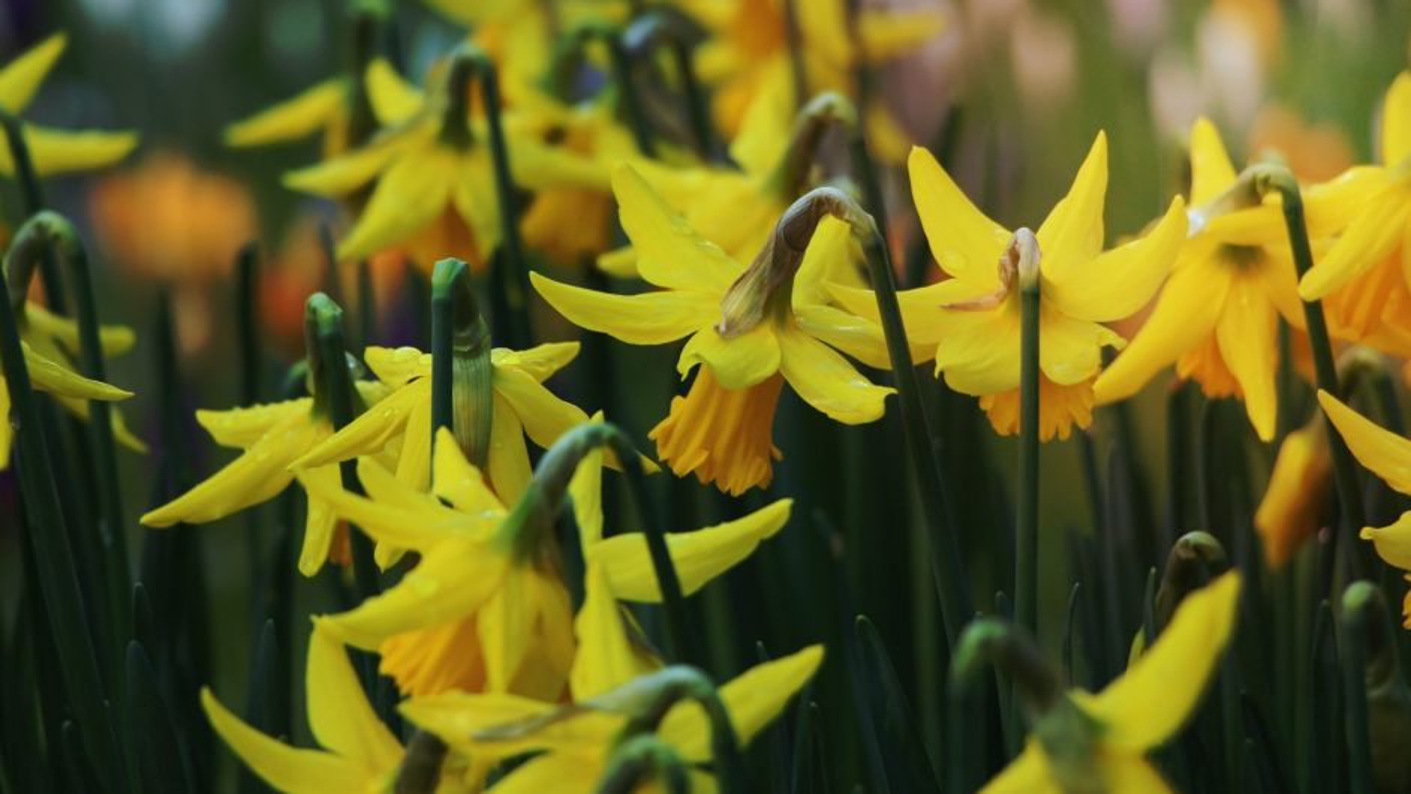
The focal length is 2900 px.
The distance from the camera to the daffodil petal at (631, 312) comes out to 19.9 inches.
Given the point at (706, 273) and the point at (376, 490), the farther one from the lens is the point at (706, 273).
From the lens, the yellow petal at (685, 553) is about 17.7 inches away.
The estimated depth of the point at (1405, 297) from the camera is 21.4 inches.
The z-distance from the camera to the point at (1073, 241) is 20.0 inches.
